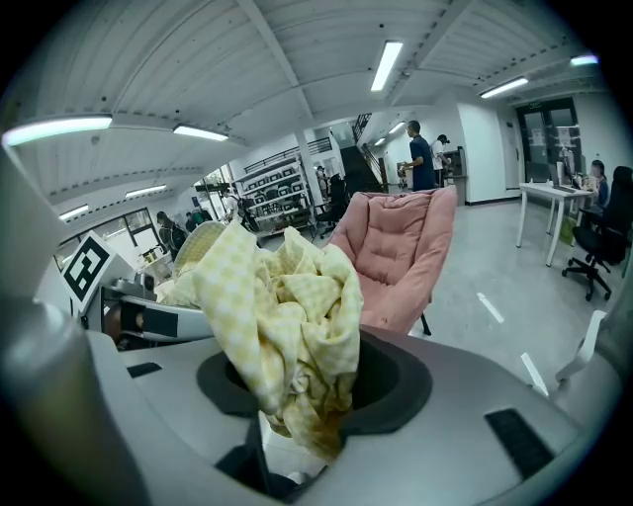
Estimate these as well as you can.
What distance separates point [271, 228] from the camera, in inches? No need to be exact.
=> 156 inches
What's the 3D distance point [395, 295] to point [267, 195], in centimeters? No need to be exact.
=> 388 centimeters
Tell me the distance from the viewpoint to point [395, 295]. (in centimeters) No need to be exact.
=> 43 centimeters
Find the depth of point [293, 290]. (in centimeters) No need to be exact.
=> 10 centimeters
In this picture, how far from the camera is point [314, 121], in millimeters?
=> 3053 millimeters
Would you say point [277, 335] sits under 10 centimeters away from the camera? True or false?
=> true
